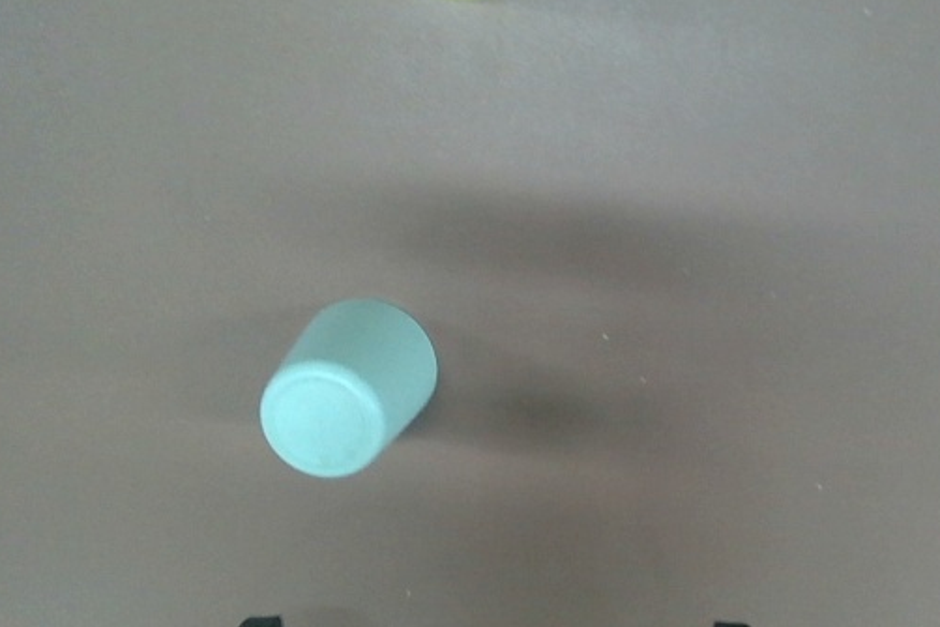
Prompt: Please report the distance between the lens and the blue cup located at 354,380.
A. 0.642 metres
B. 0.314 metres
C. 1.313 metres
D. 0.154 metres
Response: B. 0.314 metres

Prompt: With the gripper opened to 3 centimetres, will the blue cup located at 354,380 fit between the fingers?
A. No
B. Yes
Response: A. No

